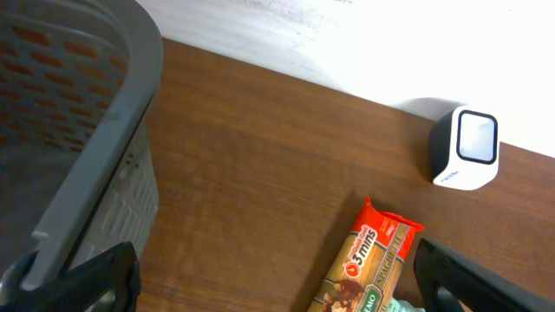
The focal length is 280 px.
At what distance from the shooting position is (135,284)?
97mm

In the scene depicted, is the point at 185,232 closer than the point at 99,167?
No

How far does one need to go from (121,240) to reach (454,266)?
0.27 meters

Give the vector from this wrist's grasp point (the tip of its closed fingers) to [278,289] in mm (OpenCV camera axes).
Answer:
(1, 148, 288)

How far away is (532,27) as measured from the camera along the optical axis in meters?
0.38

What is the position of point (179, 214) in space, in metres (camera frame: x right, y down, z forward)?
(-0.143, 0.082, 0.403)

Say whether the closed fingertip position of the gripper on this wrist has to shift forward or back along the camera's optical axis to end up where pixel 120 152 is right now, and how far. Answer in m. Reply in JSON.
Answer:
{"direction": "forward", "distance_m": 0.052}

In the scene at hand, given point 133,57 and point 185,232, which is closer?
point 133,57

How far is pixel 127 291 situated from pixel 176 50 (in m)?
0.52

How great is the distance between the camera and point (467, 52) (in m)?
0.43

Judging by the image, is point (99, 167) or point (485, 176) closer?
point (99, 167)

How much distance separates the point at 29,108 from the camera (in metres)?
0.32

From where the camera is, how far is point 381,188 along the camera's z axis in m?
0.48

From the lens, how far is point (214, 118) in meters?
0.48

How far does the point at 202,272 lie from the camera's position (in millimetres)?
376

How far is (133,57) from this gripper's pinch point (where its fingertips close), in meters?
0.15

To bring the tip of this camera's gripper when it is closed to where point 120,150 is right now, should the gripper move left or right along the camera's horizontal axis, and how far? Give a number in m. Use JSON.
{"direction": "left", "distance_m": 0.082}

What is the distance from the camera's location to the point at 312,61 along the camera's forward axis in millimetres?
520

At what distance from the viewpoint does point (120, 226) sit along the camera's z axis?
0.796 ft

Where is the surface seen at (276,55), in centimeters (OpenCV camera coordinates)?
(-0.5, -19.1, 52.6)

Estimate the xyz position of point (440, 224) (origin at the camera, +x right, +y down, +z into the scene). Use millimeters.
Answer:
(272, 113, 472)

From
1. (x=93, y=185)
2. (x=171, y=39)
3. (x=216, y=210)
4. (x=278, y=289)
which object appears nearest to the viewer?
(x=93, y=185)

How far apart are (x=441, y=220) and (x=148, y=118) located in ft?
1.71

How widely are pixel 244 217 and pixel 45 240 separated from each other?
309mm

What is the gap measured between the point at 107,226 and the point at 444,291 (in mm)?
220

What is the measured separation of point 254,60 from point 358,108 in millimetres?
224

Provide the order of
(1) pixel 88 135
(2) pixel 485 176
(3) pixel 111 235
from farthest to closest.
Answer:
(2) pixel 485 176, (1) pixel 88 135, (3) pixel 111 235
